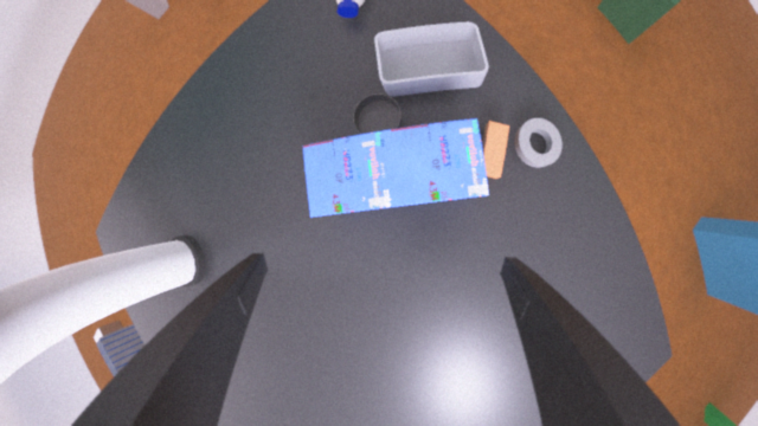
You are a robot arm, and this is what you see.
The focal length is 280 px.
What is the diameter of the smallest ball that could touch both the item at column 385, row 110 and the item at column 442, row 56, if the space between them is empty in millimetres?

8

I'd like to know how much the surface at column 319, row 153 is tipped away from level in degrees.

0

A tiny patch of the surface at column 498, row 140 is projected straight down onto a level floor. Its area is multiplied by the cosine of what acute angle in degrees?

0

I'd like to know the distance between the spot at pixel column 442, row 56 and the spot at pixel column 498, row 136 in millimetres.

135

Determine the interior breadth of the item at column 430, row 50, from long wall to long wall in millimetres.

70

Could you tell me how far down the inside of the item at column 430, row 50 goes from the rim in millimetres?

40

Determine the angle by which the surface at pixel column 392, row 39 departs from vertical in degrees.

0

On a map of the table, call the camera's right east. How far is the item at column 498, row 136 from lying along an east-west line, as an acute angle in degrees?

77

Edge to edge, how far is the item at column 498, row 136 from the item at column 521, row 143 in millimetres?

16

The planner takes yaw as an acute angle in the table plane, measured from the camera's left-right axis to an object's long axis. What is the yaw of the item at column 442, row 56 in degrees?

6

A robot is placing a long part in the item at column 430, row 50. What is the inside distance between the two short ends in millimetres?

124

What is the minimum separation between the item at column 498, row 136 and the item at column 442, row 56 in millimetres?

54

